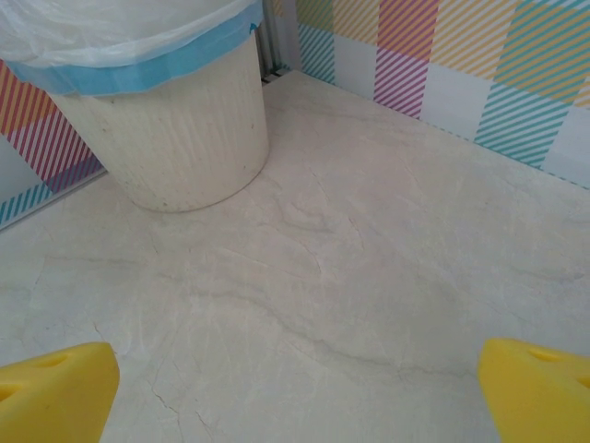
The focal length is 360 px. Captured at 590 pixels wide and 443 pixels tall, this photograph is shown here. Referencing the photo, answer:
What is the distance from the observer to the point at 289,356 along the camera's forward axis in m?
0.323

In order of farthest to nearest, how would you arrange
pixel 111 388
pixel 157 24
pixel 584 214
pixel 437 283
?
pixel 584 214, pixel 437 283, pixel 157 24, pixel 111 388

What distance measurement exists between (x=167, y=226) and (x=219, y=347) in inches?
7.09

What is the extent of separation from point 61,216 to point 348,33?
0.493 m

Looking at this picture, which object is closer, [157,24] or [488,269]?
[157,24]

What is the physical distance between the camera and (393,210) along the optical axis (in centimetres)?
42.0

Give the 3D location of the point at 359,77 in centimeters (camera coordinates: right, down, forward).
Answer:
(11.1, -23.5, 58.6)

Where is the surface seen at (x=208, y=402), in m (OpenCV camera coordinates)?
(-0.070, 0.153, 0.306)

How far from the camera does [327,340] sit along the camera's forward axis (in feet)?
1.080

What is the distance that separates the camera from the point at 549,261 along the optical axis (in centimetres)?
35.2

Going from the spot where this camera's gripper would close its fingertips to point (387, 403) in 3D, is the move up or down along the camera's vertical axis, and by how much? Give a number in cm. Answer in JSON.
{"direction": "down", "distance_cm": 11.0}

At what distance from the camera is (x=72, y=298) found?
395 millimetres

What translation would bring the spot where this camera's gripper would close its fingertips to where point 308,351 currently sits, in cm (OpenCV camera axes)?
(1.4, 8.0, 23.2)

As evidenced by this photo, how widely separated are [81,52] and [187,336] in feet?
0.846

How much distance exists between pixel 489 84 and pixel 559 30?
8.7 centimetres

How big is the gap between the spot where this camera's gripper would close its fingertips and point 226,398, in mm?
249

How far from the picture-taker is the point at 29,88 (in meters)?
0.491

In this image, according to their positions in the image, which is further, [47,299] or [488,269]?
[47,299]

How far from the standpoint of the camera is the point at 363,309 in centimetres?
34.4

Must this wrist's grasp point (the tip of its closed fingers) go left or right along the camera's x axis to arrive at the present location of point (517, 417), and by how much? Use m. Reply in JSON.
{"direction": "right", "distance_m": 0.048}

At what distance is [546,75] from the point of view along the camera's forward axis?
0.386 m

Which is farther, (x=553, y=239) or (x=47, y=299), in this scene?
(x=47, y=299)

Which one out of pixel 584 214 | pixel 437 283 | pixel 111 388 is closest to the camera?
pixel 111 388

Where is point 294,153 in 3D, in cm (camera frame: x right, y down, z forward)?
(0.5, -9.8, 51.2)

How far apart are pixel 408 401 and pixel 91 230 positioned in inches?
16.26

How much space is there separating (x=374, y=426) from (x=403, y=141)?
1.181 ft

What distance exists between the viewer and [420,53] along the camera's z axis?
48.1 centimetres
